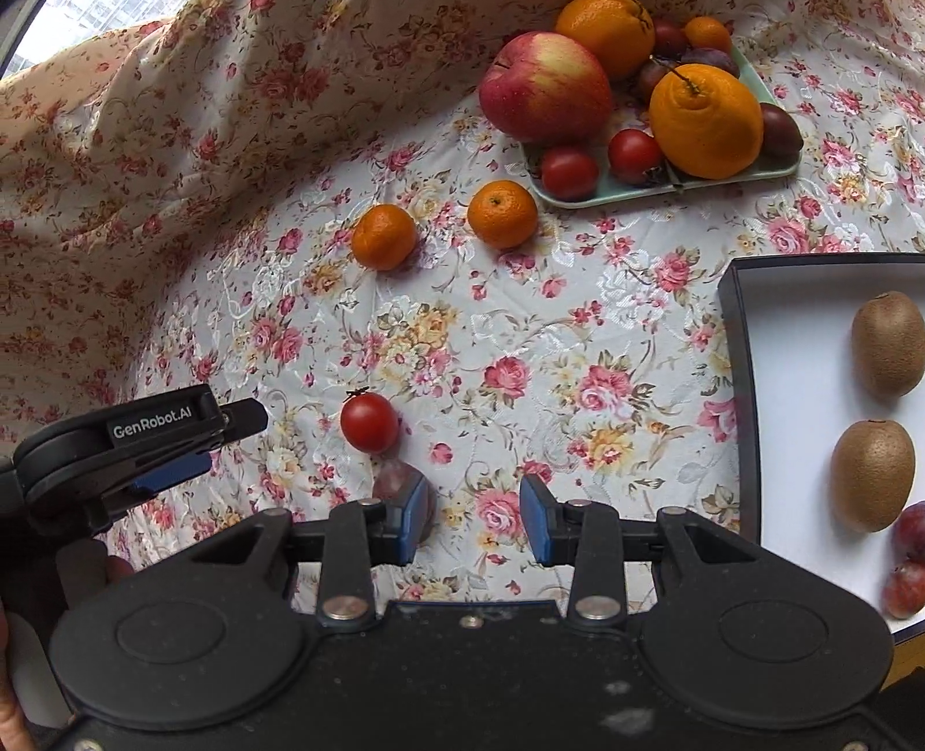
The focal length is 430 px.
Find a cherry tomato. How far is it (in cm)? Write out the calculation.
Location: (369, 423)
Endpoints: (342, 409), (398, 436)
Size in pixels = √((398 - 342)² + (436 - 409)²) = 62 px
Real size ≈ 3.6 cm
Depth = focal length · real size / size in pixels = 430 · 3.6 / 62 = 25.0 cm
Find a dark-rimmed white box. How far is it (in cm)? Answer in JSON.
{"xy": [740, 376], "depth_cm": 17.9}
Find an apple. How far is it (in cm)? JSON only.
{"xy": [544, 87], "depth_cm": 18.4}
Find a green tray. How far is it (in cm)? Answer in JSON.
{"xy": [636, 191], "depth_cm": 21.9}
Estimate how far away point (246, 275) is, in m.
0.324
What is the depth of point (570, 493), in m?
0.220
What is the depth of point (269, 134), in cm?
28.4
